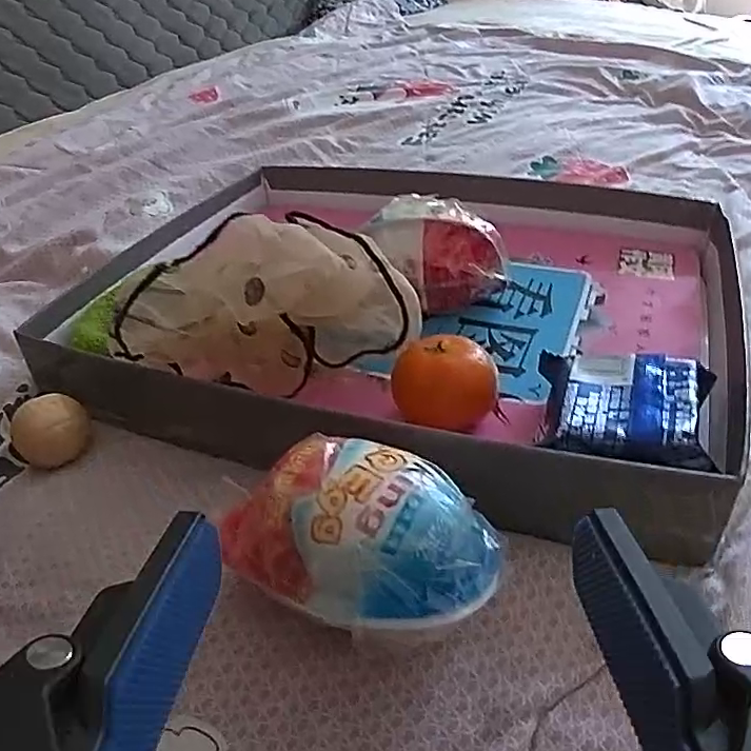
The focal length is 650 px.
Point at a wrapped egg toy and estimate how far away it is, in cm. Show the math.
Pixel: (446, 254)
Opposite edges: (403, 195), (483, 299)
Size in pixels = √((483 − 403)² + (299 − 195)²) = 131 px
Physical size ≈ 6.0 cm
Distance = focal length × physical size / size in pixels = 650 × 6.0 / 131 = 29.8 cm
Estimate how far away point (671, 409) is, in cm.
19.1
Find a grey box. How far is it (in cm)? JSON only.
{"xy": [218, 423], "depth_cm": 22.8}
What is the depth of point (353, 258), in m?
0.23
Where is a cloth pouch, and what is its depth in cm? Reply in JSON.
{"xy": [261, 301], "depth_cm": 20.9}
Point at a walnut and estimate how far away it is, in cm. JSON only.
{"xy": [51, 430], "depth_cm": 22.5}
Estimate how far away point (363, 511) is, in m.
0.15
